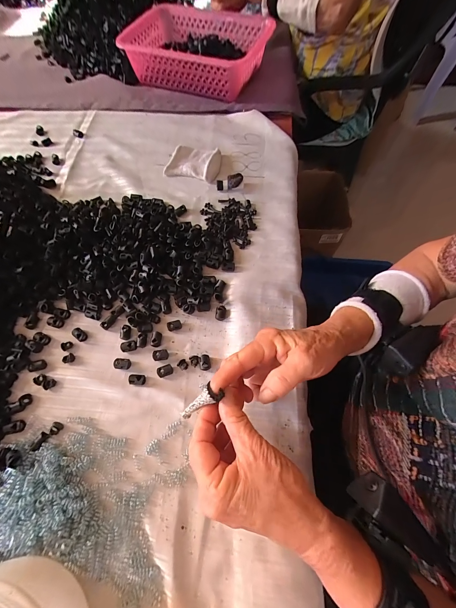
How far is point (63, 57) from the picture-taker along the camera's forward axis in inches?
23.59

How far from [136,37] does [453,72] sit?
115.6 cm

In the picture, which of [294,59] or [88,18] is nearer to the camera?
[294,59]

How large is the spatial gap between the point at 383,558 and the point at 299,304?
258 millimetres

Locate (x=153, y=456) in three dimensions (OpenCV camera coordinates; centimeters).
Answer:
(-8.5, 17.5, 26.2)

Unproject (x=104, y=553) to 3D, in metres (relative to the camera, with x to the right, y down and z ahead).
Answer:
(-0.123, 0.249, 0.220)

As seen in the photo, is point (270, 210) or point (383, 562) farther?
point (270, 210)

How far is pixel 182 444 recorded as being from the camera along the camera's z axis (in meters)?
0.268

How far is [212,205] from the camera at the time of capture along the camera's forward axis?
16.44 inches

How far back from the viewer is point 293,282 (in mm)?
352

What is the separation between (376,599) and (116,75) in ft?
2.882

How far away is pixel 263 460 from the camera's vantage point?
0.175 metres

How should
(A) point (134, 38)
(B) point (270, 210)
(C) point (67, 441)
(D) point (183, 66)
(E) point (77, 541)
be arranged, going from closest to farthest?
(E) point (77, 541), (C) point (67, 441), (B) point (270, 210), (D) point (183, 66), (A) point (134, 38)

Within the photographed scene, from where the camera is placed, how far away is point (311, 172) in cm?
68.2

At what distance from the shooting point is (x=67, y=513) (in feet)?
0.729

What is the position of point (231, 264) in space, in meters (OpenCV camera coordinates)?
(0.004, -0.058, 0.361)

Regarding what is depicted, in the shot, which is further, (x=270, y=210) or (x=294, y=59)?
(x=294, y=59)

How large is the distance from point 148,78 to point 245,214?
0.409 metres

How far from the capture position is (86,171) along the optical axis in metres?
0.453

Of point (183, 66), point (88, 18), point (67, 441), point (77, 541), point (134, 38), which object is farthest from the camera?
point (88, 18)

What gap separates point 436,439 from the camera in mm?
237

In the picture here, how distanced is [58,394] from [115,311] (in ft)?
0.409

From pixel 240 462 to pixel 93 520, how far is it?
186mm
